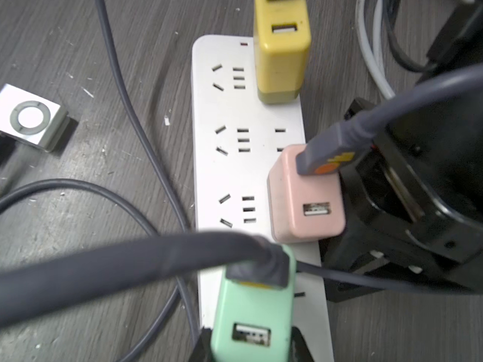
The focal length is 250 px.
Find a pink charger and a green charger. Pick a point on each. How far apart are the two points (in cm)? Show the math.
Pink charger: pixel (305, 199), depth ≈ 10.9 cm
Green charger: pixel (251, 319), depth ≈ 7.7 cm
Offset in the image plane ≈ 4.1 cm
Depth offset = 10.9 - 7.7 = 3.2 cm
Distance = √(offset in the image plane² + depth offset²) = √(4.1² + 3.2²) = 5.2 cm
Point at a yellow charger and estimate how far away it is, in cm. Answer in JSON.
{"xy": [280, 64], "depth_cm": 13.5}
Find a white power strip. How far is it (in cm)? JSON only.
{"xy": [217, 164], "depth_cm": 15.2}
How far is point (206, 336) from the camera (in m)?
0.09
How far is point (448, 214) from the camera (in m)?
0.07
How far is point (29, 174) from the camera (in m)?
0.16
